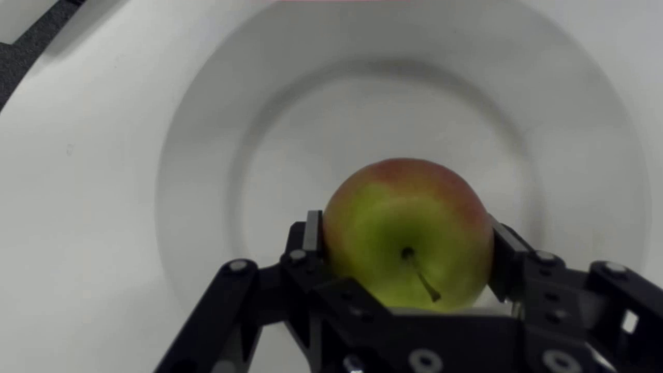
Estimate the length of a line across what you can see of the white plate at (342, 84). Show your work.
True size ≈ 24.2 cm
Edge pixels: (160, 162), (629, 119)
Size in pixels = √((629 − 160)² + (162 − 119)²) = 471 px
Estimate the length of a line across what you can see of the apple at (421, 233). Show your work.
True size ≈ 6.6 cm
Edge pixels: (323, 225), (492, 240)
Size in pixels = √((492 − 323)² + (240 − 225)²) = 170 px
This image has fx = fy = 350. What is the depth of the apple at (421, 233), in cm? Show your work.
Depth = focal length × true size / size in pixels = 350 × 6.6 / 170 = 13.6 cm
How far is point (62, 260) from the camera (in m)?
0.27
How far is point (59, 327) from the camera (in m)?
0.27
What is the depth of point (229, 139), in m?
0.21
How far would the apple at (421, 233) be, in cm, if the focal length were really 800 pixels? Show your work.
Depth = focal length × true size / size in pixels = 800 × 6.6 / 170 = 31.1 cm
